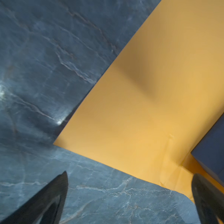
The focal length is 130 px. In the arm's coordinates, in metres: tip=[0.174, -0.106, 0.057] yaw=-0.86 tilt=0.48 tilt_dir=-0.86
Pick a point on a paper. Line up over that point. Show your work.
Paper: at (168, 87)
Where the gripper would land: (102, 141)
Error right in the picture ≈ 0.080 m
Error up in the picture ≈ 0.044 m
Picture right, in the arm's axes = (cos(yaw), sin(yaw)) = (cos(-0.86), sin(-0.86)) = (0.652, -0.758)
Picture up, in the arm's axes = (-sin(yaw), cos(yaw)) = (0.758, 0.652)
Move = error right × picture right + error up × picture up = 0.080 × (0.652, -0.758) + 0.044 × (0.758, 0.652) = (0.086, -0.032) m
New position = tip + move = (0.174, -0.106) + (0.086, -0.032) = (0.260, -0.138) m
Length of the move = √(0.086² + (-0.032)²) = 0.092 m
Lined up already (within 0.02 m)? 0.092 ≥ 0.02, so no
